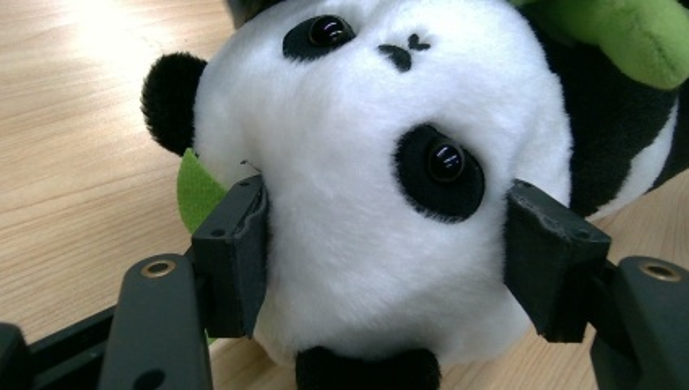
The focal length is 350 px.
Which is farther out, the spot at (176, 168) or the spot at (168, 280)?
The spot at (176, 168).

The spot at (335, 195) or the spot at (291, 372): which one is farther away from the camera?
The spot at (291, 372).

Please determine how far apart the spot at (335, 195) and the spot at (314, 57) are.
4 cm.

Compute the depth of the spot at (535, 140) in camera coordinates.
8 cm.

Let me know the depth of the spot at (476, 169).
8 cm.

